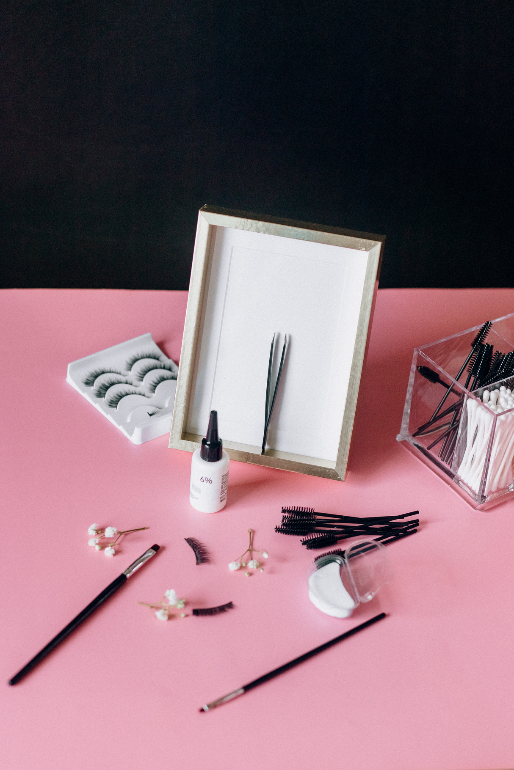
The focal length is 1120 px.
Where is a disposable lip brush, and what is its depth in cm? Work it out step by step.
Position in the image: (290, 664)
Edges: (200, 712), (385, 615)
Span in the image = √((385 - 200)² + (712 - 615)²) = 209 px
Physical span ≈ 14.5 cm
Distance = focal length · physical span / span in the image = 1120 · 14.5 / 209 = 77.7 cm
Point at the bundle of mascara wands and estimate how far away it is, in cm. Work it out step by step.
Position in the image: (343, 527)
Edges: (275, 527), (415, 527)
Span in the image = 415 - 275 = 140 px
Physical span ≈ 11.2 cm
Distance = focal length · physical span / span in the image = 1120 · 11.2 / 140 = 89.6 cm
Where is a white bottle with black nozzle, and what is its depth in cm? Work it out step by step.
Position in the image: (209, 472)
Edges: (206, 513), (214, 411)
Span in the image = √((214 - 206)² + (513 - 411)²) = 102 px
Physical span ≈ 8.0 cm
Distance = focal length · physical span / span in the image = 1120 · 8.0 / 102 = 87.8 cm
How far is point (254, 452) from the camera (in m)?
0.941
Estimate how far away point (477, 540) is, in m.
0.900
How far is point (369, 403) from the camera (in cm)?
104.3
